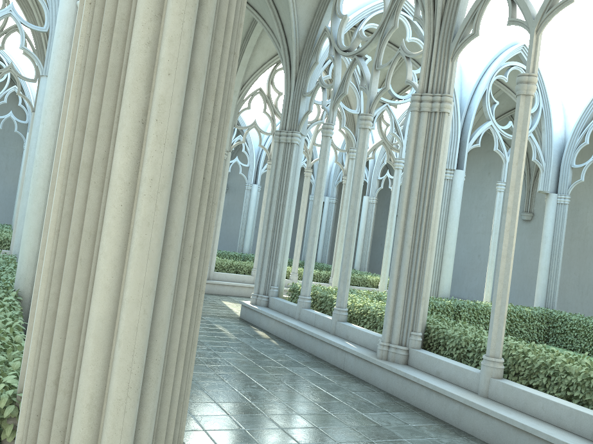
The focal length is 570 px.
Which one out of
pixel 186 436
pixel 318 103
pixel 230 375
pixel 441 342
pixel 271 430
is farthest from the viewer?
pixel 318 103

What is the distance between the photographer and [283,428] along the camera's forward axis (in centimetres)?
548

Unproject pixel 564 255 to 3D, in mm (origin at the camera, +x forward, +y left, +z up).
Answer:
(20355, -9512, -1195)

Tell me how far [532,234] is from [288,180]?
13.4m

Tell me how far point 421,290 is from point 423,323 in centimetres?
56

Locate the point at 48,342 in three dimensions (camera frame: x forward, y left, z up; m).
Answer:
(2.33, 1.01, -0.49)

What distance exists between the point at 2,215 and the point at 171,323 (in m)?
25.9

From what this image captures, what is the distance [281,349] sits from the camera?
370 inches

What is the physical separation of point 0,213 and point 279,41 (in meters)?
18.5

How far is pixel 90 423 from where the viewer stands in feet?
7.36

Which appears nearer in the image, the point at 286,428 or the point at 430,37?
the point at 286,428

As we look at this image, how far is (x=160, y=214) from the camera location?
2.25 metres

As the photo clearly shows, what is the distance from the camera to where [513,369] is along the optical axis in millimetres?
6623

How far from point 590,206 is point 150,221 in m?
20.5

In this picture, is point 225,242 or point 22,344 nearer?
point 22,344

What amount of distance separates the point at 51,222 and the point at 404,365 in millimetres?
6115

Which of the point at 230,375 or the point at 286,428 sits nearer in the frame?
the point at 286,428

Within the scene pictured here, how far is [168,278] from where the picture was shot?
2.37 meters

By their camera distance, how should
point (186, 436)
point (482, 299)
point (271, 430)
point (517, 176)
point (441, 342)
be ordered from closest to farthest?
point (186, 436), point (271, 430), point (517, 176), point (441, 342), point (482, 299)

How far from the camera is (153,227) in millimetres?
2239

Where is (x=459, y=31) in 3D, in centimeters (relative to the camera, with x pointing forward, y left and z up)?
(778, -223, 262)

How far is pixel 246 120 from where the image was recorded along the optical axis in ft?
87.8

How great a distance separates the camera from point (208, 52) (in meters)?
2.44
